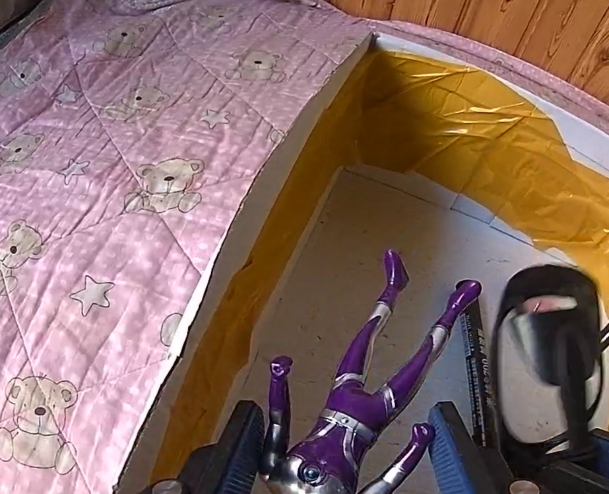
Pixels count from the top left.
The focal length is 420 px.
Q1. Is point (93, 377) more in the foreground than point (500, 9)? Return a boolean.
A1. true

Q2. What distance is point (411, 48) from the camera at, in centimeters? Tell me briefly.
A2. It's roughly 22.6 cm from the lens.

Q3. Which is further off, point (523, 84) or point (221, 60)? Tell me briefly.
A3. I'd go with point (523, 84).

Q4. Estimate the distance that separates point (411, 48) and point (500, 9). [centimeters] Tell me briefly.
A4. Just about 37.1 cm.

